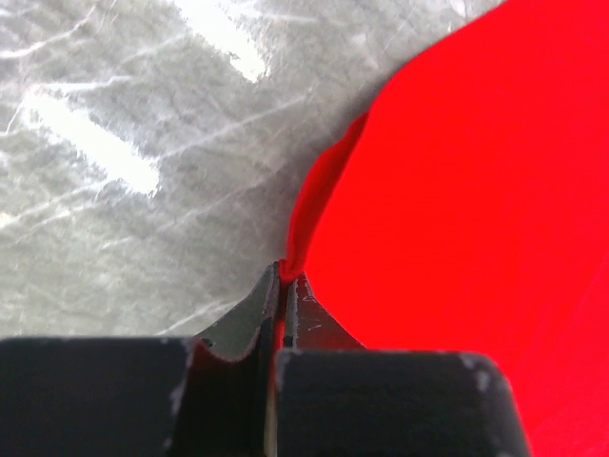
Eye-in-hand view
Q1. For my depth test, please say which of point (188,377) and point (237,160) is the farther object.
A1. point (237,160)

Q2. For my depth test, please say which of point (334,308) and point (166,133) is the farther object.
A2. point (334,308)

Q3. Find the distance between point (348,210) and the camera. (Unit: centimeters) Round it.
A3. 24cm

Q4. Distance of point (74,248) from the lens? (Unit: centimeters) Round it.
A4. 22cm

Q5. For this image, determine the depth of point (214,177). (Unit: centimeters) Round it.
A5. 22cm

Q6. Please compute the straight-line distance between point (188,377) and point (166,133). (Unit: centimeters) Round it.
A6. 19cm

